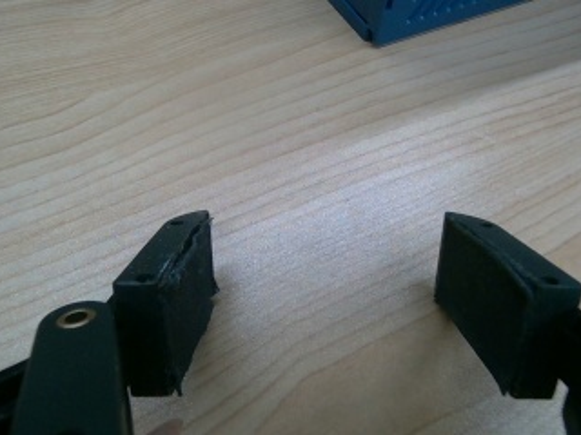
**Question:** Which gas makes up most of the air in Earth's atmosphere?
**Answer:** Nitrogen makes up most of Earth's atmosphere.

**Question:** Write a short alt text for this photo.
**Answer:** Two black gripper fingers are held open over a pale wood-grain surface, with part of a blue object at the top edge.

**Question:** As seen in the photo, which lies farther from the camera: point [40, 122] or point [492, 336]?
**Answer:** I'd go with point [40, 122].

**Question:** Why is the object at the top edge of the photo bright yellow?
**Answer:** It isn't yellow; the object at the top edge is blue.

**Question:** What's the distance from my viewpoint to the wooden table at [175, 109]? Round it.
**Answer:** Looks like 6 inches.

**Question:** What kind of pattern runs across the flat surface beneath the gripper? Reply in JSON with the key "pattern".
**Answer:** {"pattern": "wood grain"}

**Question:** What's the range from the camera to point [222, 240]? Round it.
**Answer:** The depth is 5 inches.

